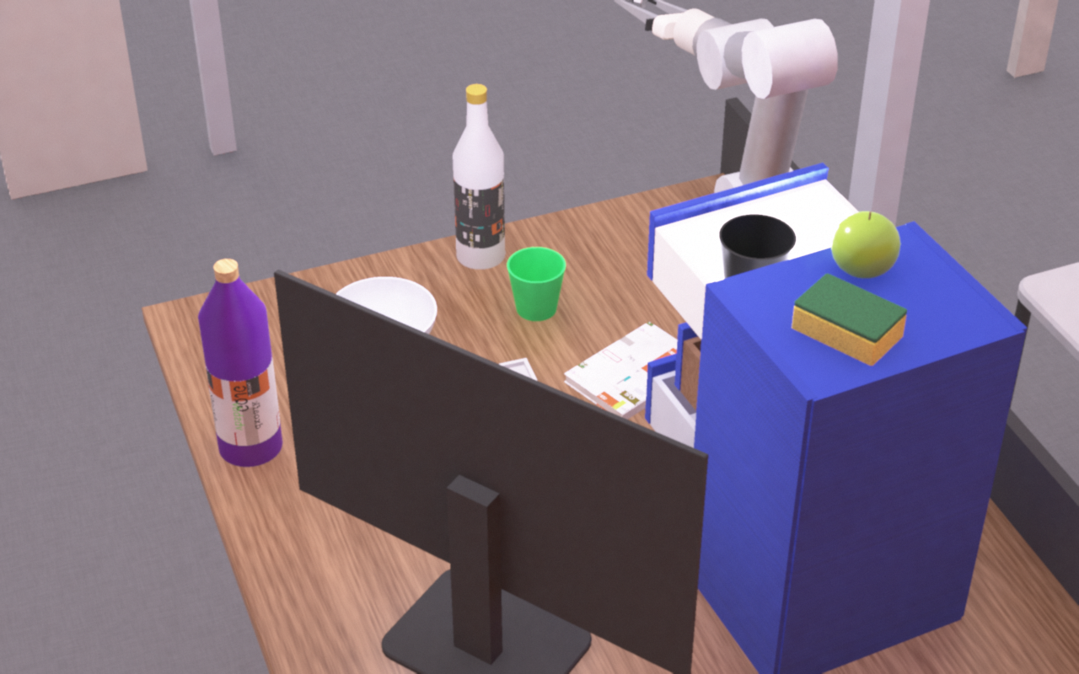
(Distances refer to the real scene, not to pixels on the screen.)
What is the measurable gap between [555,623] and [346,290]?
2.225 feet

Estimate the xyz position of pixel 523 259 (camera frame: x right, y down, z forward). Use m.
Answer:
(-0.023, -0.116, 2.733)

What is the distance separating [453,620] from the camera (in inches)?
86.76

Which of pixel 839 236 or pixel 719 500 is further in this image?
pixel 719 500

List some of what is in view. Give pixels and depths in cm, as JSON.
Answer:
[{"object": "bottle", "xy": [479, 188], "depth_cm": 272.9}, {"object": "book", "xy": [622, 371], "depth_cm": 261.8}]

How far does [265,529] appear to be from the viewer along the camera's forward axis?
240.0 cm

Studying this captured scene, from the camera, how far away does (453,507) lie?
6.808 feet

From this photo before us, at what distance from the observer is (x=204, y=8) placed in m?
4.162

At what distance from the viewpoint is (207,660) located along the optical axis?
10.538ft

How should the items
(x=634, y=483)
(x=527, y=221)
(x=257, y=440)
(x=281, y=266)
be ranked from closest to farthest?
(x=634, y=483) < (x=257, y=440) < (x=527, y=221) < (x=281, y=266)

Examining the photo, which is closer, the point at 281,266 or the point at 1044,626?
the point at 1044,626

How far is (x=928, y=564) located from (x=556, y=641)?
1.498 ft

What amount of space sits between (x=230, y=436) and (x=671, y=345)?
650 millimetres

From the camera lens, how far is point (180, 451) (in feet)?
11.880

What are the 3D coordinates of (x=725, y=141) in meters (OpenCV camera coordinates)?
(0.303, -0.318, 2.989)

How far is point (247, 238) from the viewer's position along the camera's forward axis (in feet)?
13.651

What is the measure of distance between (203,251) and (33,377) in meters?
0.519

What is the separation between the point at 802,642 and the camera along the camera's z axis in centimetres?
215.4
